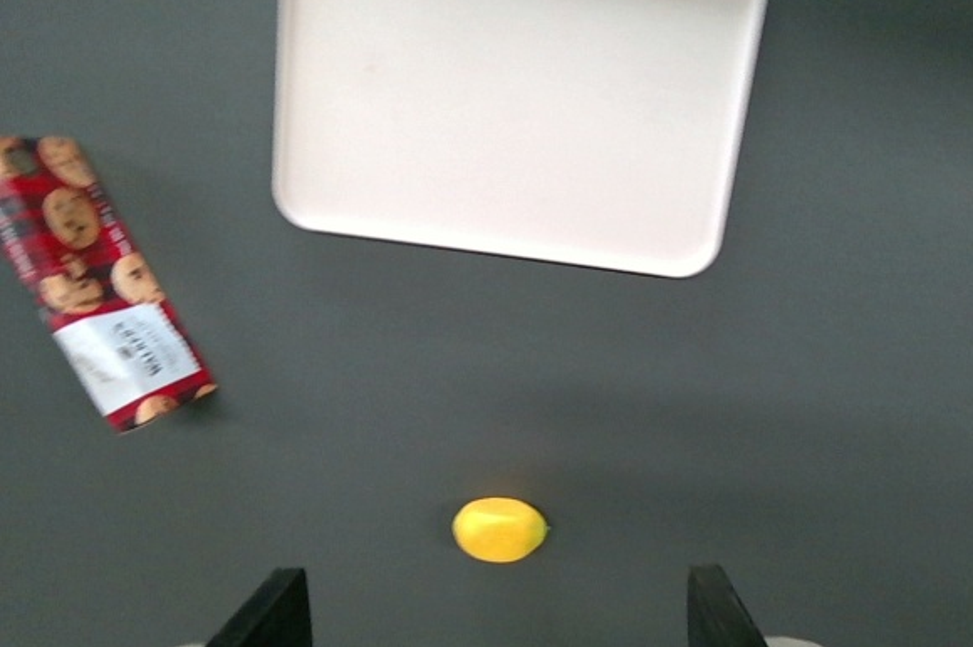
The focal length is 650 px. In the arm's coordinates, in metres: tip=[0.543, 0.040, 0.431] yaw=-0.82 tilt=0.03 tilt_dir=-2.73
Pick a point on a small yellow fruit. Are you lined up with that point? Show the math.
Small yellow fruit: pixel (497, 528)
Spot straight below the gripper: (530, 325)
Error right in the image ≈ -0.031 m
Error up in the image ≈ -0.180 m
Image right, in the arm's axes = (cos(yaw), sin(yaw)) = (cos(-0.82), sin(-0.82)) = (0.682, -0.731)
Image up, in the arm's axes = (-sin(yaw), cos(yaw)) = (0.731, 0.682)
Move = error right * image right + error up * image up = -0.031 * (0.682, -0.731) + (-0.180) * (0.731, 0.682) = (-0.153, -0.100) m
Target = tip + move = (0.543, 0.040) + (-0.153, -0.100) = (0.390, -0.060) m
Distance to move = sqrt((-0.153)^2 + (-0.100)^2) = 0.183 m
Lined up (within 0.02 m)? 0.183 >= 0.02, so no
